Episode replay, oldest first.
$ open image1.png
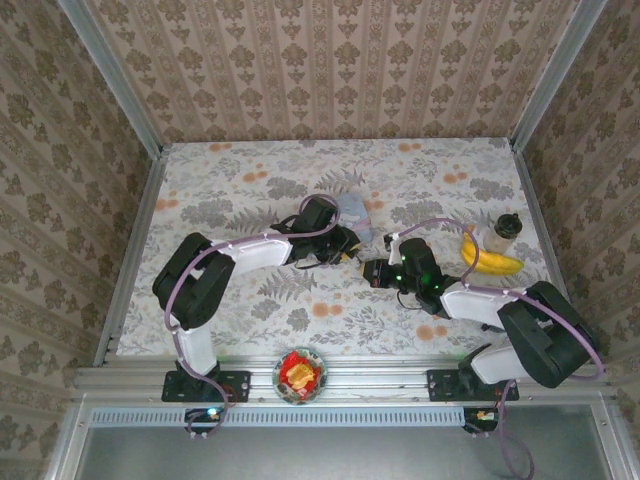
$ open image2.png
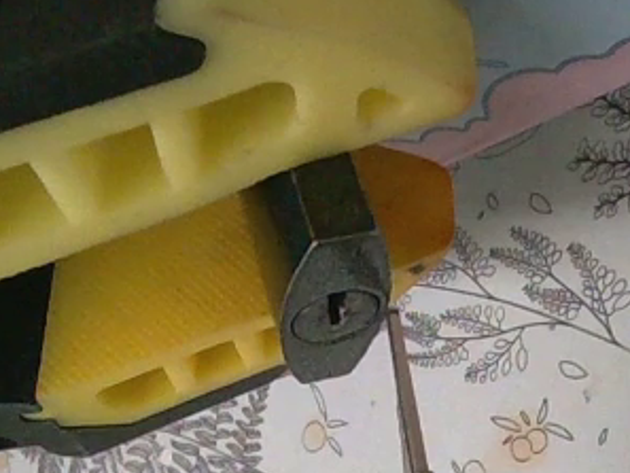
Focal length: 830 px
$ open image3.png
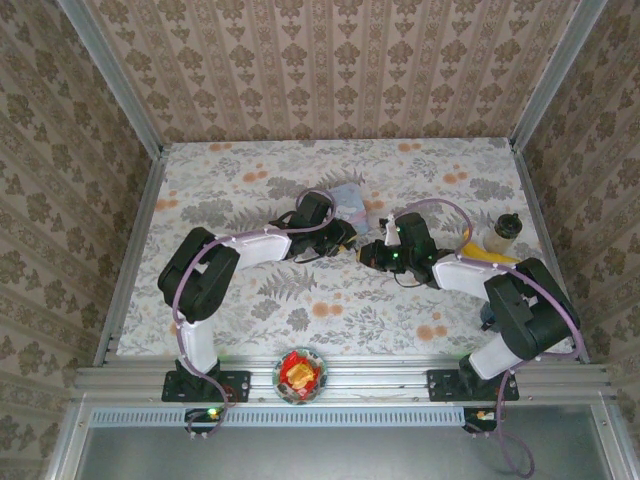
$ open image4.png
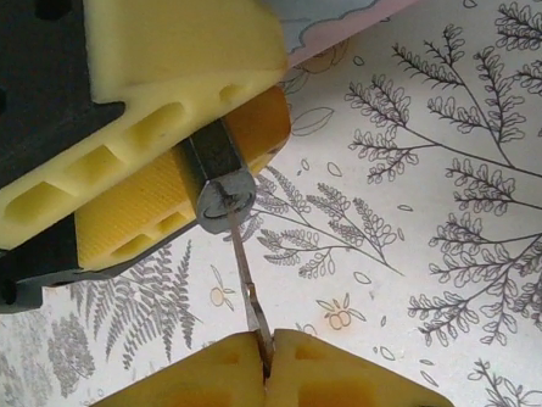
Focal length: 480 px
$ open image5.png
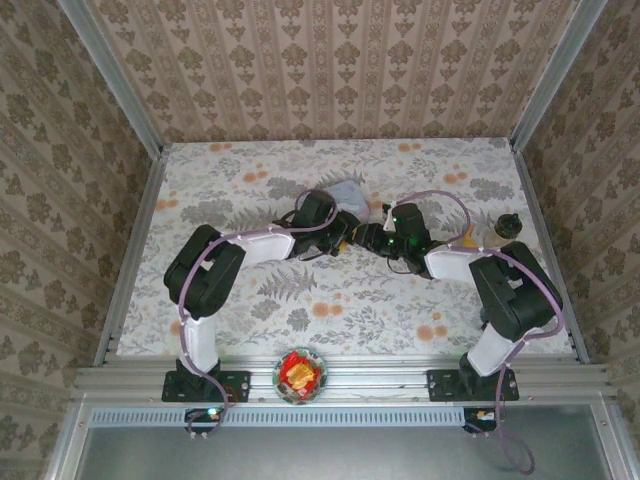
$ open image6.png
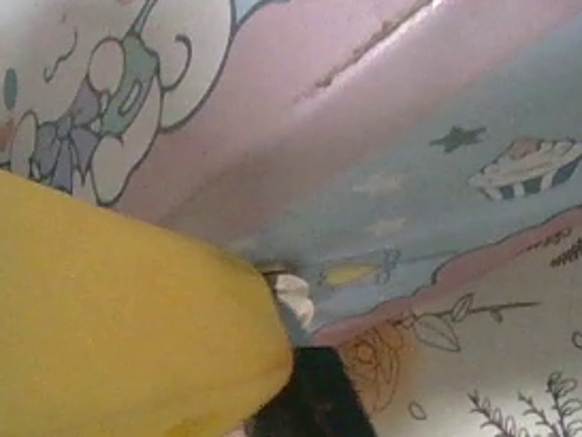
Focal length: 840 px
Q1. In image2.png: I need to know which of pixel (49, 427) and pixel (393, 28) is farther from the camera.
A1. pixel (49, 427)

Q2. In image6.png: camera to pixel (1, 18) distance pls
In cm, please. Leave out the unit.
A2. 15.1

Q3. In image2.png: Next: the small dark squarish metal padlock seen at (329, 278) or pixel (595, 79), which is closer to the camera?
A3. small dark squarish metal padlock seen at (329, 278)

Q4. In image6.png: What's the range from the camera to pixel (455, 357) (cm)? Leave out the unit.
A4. 15.8

